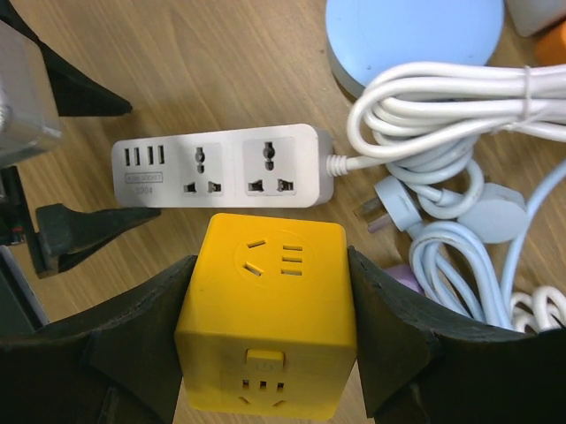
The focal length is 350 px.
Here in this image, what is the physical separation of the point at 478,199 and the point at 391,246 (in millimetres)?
74

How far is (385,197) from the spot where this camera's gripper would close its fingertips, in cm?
10.2

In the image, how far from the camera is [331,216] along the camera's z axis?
0.852ft

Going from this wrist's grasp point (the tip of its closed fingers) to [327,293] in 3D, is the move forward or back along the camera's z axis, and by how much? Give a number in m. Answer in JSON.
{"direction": "back", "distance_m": 0.025}

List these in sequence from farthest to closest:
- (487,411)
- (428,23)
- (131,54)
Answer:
1. (131,54)
2. (428,23)
3. (487,411)

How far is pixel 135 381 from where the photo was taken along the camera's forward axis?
0.286 ft

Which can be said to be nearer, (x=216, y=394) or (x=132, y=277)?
(x=216, y=394)

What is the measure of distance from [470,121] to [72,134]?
29.9 centimetres

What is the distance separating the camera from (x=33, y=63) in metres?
0.117

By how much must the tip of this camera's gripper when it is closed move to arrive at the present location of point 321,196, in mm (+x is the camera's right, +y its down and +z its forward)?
(27, -30, 60)

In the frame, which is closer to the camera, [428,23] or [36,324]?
[428,23]

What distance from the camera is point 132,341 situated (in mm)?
86

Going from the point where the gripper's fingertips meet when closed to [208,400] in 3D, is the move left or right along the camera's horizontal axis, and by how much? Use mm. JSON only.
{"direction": "left", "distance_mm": 24}

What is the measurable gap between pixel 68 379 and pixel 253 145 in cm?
16.8

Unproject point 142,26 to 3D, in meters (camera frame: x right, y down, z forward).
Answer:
(-0.111, -0.147, 0.270)

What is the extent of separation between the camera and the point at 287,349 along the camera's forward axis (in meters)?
0.113

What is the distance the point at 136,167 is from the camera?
0.251 metres

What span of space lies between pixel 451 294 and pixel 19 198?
261 millimetres

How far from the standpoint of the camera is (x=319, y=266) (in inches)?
5.25

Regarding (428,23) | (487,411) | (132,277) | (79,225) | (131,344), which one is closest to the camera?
(487,411)

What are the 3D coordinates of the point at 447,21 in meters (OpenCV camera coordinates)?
(0.093, -0.111, 0.198)

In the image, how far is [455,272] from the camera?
22.3 centimetres

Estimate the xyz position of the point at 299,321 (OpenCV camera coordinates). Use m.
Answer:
(0.005, 0.036, 0.116)

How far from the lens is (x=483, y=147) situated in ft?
0.768

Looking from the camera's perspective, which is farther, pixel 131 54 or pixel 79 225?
pixel 131 54

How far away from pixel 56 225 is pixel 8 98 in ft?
0.266

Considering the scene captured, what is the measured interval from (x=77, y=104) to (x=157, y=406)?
218mm
